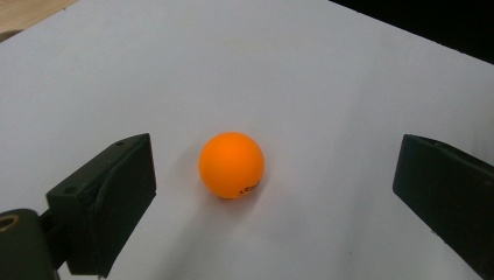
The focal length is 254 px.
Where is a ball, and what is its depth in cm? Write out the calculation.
Pixel: (231, 163)
Opposite edges: (201, 179), (260, 150)
Apparent span = √((260 − 201)² + (179 − 150)²) = 66 px
Actual span ≈ 3.8 cm
Depth = focal length × actual span ÷ apparent span = 254 × 3.8 ÷ 66 = 14.6 cm
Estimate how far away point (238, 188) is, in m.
0.14
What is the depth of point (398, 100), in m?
0.23
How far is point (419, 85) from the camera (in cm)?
24.9
